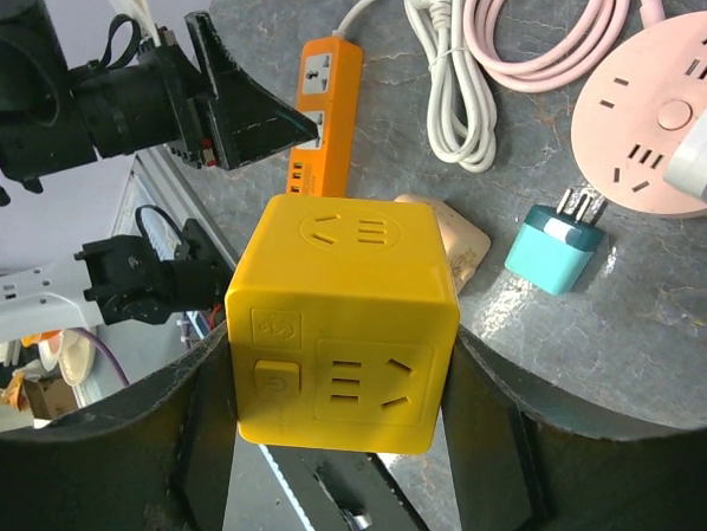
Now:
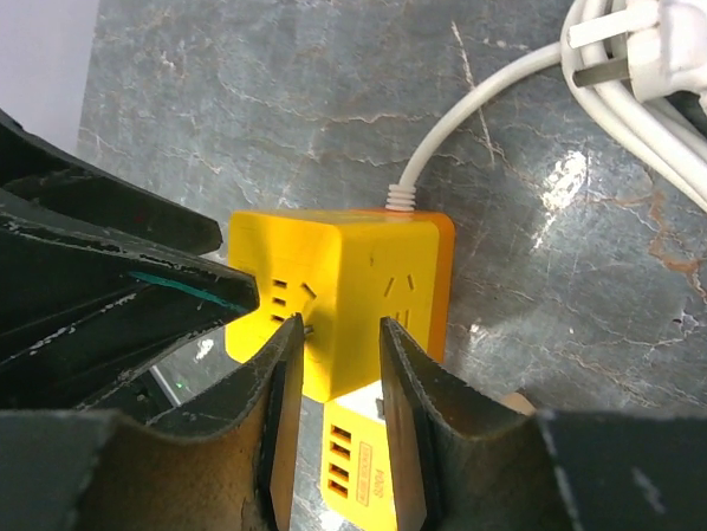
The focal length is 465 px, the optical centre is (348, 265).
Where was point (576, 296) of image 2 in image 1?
[497, 146]
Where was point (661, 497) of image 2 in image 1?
on the gripper
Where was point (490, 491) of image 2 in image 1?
on the gripper
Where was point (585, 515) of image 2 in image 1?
on the gripper
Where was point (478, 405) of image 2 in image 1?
on the gripper
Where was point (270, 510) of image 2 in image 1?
on the gripper
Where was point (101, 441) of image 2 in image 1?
on the gripper
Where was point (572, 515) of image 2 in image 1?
on the gripper
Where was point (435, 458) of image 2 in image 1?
on the gripper
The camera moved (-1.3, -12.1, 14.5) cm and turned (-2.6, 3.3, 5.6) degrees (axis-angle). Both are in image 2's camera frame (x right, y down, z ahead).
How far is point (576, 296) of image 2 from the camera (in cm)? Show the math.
Match in image 1: (497, 146)
Lens distortion: small
Without the rotation = (497, 146) rotated by (2.6, -3.3, -5.6) degrees = (457, 113)
Shift in y = 113 - 296 = -183 px
Pixels from centre = 113 - 265 = -152 px
Depth = (focal length * move down - pixels from centre * move ahead) / shift = (465 * (-12.1) - (-152) * 14.5) / (-183) = (-5626.5 - (-2204)) / (-183) = -3422.5 / (-183) = 18.7 cm
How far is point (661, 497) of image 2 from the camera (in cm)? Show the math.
Match in image 1: it moves with the camera, so can't triangulate
Depth: about 3.1 cm
